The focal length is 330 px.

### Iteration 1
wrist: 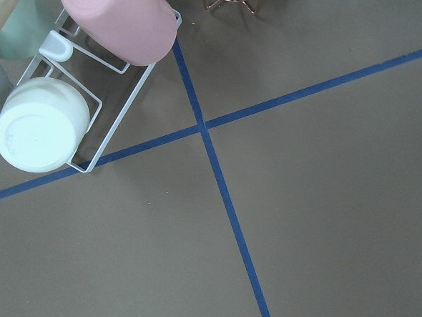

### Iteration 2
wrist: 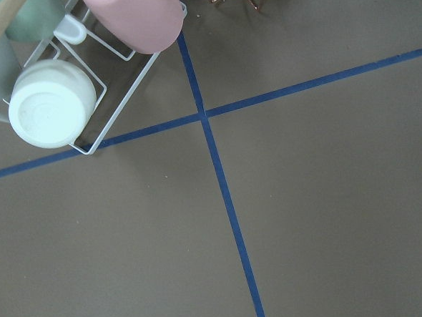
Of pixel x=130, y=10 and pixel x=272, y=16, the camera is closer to pixel x=130, y=10.
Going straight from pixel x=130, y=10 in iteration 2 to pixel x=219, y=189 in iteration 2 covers 23.2 cm.
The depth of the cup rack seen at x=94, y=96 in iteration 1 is 41.1 cm.
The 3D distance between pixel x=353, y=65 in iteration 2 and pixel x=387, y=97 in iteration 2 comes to 6.1 cm.
